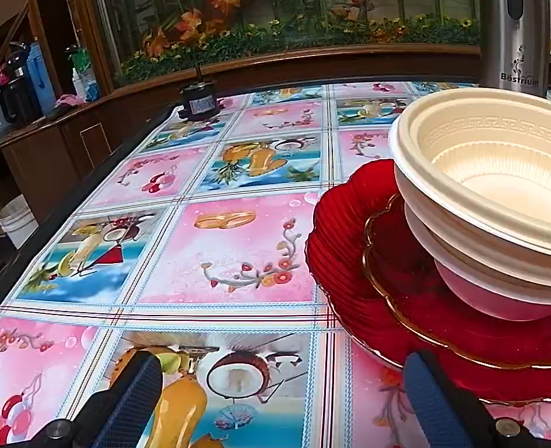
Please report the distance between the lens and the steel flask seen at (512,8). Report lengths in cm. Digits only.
36.1
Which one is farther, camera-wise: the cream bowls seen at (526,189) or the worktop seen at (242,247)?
worktop
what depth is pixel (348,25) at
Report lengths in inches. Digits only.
46.7
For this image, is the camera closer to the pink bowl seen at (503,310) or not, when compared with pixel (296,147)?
yes
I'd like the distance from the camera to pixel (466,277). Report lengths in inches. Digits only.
5.2
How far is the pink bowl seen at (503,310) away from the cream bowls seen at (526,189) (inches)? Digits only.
3.4
